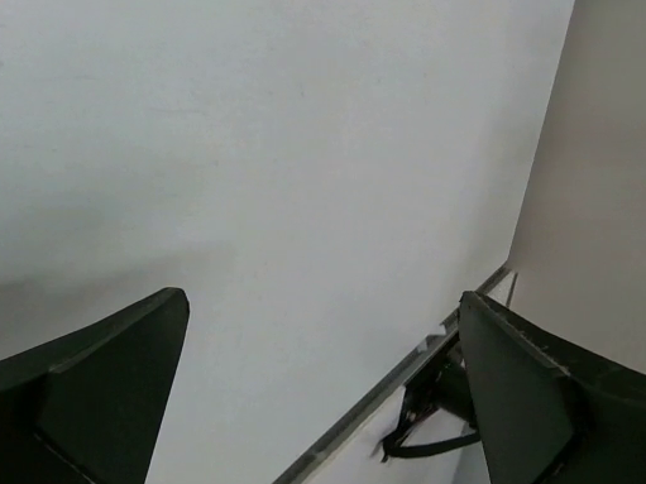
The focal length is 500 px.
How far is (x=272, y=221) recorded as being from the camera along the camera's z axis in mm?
275

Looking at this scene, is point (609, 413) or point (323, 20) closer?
point (609, 413)

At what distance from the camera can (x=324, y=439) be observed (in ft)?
1.44

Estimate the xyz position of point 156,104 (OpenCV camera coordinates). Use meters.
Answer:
(-0.064, -0.053, 0.193)

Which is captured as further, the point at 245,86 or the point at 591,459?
the point at 245,86

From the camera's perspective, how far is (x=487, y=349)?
12.0cm

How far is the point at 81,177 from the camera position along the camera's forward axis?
17.9cm

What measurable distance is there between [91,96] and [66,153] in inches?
0.84

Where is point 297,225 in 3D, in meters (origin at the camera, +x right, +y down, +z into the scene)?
(-0.015, -0.010, 0.296)

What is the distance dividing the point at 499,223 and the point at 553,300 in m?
0.20

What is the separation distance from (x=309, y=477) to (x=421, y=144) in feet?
0.98

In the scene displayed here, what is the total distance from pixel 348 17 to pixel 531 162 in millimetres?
528

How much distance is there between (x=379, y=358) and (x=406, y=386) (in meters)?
0.10

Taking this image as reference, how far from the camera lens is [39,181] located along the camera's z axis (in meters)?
0.17

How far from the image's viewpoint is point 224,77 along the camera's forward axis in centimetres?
21.5

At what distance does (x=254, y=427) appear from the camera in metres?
0.34

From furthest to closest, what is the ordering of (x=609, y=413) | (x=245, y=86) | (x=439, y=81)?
(x=439, y=81)
(x=245, y=86)
(x=609, y=413)

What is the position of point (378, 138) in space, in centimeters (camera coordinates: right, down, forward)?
(3.8, -7.0, 33.7)

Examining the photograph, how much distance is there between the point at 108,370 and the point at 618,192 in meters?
0.73

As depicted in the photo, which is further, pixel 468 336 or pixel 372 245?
pixel 372 245

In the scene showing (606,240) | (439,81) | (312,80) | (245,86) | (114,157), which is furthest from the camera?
(606,240)

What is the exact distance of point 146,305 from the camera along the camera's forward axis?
0.423 ft

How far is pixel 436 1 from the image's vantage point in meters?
0.34
